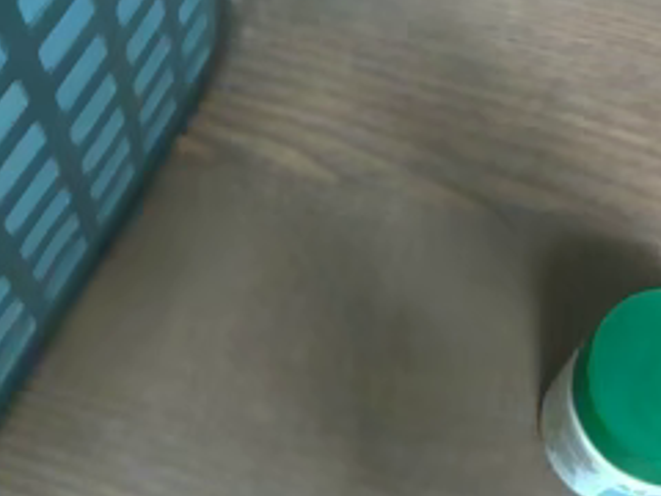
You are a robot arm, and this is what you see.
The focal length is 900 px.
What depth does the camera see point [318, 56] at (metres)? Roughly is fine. 0.46 m.
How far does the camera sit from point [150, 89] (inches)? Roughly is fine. 14 in.
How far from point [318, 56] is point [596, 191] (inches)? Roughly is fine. 6 in.
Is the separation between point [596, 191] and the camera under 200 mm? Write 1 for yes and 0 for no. 0
